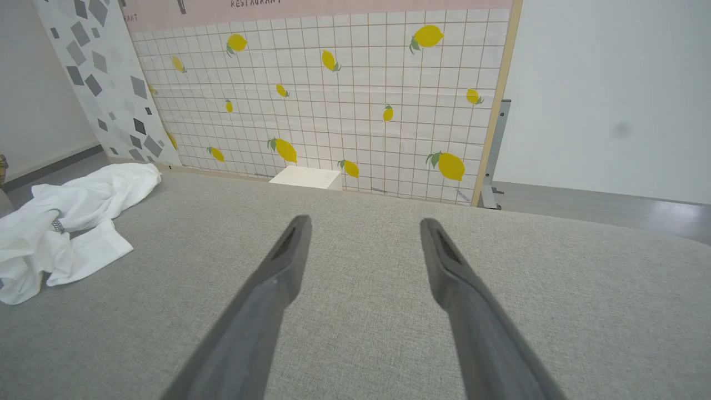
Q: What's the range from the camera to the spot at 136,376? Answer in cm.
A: About 20.2 cm.
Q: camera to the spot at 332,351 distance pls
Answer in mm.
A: About 214 mm.
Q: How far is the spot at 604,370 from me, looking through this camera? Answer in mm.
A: About 200 mm.
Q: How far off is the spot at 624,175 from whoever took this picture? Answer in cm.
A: About 87.7 cm.
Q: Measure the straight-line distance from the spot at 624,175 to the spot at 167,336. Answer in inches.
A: About 49.2 in.
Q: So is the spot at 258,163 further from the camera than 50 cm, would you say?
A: Yes.
